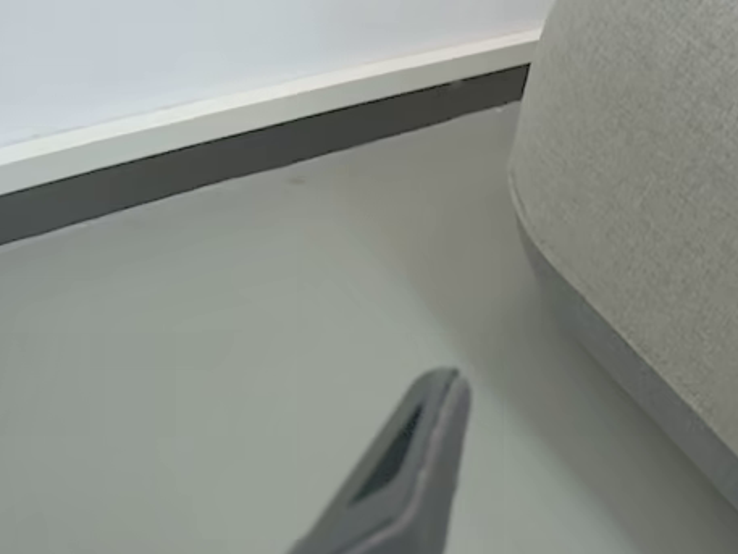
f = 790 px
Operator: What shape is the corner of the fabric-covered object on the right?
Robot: Its corner is rounded.
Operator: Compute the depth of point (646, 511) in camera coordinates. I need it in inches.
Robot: 19.1 inches
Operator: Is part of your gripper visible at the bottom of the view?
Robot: Yes, a gripper finger is visible at the bottom.
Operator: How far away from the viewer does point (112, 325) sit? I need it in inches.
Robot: 22.5 inches
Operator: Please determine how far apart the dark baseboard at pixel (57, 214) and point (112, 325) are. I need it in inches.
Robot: 3.8 inches
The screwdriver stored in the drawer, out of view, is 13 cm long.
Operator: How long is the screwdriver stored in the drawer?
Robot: 13 cm
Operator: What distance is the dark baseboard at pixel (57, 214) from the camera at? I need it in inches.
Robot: 24.2 inches
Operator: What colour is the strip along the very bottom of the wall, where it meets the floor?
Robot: The strip is dark grey.
